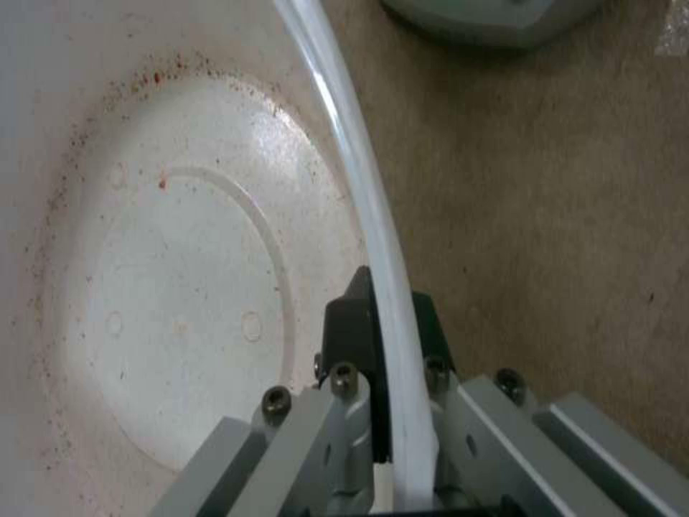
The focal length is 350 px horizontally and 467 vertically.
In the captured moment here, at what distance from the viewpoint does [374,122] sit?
2.424ft

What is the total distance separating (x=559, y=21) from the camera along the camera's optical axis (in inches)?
21.30

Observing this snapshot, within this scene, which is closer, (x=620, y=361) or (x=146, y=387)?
(x=146, y=387)

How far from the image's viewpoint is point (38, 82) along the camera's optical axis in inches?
6.48

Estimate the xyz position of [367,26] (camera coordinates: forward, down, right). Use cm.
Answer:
(72.4, -36.9, 5.0)

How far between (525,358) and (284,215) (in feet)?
2.091

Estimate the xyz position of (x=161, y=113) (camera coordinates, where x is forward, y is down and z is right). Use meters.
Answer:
(0.186, -0.060, -0.098)

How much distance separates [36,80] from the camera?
16.4 cm

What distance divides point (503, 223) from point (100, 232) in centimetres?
65.2

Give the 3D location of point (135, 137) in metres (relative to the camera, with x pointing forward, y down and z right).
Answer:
(0.188, -0.051, -0.113)

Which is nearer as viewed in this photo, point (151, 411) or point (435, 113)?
point (151, 411)

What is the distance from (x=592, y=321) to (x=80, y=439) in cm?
73.1

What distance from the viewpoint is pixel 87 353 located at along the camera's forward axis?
0.189 metres

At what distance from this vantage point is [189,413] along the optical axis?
0.182 metres

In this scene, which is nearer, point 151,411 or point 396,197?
point 151,411

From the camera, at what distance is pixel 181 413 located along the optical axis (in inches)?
7.17

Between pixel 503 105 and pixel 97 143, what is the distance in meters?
0.657

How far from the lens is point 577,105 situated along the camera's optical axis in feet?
1.997

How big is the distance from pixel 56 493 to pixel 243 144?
163 mm

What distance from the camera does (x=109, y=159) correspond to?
0.189 meters

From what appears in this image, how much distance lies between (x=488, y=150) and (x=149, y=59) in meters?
0.626
